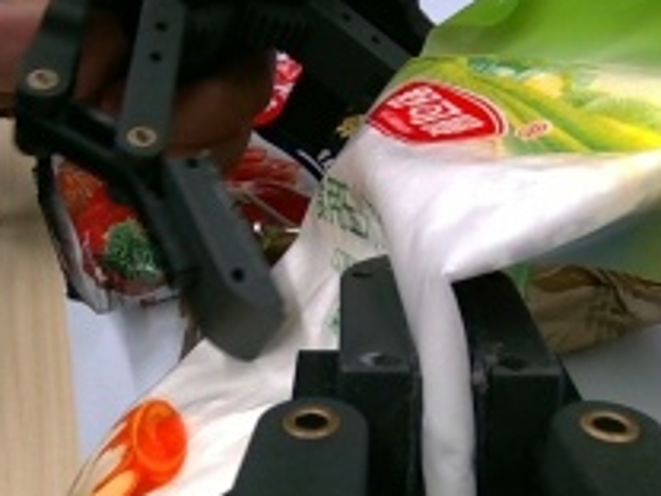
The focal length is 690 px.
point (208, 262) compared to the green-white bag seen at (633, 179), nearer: green-white bag seen at (633, 179)
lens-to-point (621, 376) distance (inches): 9
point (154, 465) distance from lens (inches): 4
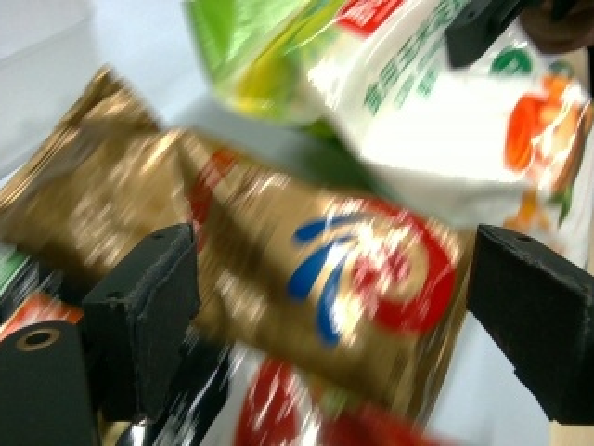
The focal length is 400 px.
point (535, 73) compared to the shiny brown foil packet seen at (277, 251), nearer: shiny brown foil packet seen at (277, 251)
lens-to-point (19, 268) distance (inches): 5
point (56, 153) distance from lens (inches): 7
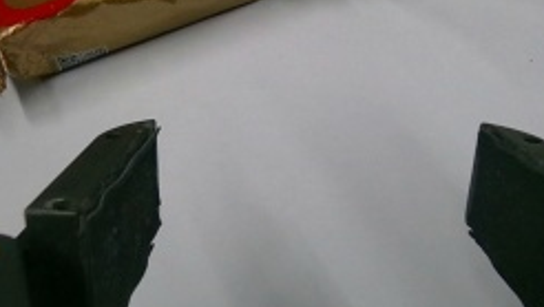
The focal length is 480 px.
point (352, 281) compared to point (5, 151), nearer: point (352, 281)
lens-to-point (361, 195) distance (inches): 7
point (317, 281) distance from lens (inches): 6
